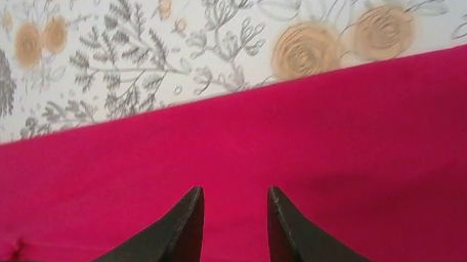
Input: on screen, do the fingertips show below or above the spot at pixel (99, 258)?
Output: Above
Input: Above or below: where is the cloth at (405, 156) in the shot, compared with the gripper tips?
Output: Above
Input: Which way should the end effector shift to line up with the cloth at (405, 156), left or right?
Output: Right
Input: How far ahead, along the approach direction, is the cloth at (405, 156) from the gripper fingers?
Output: 0.034 metres
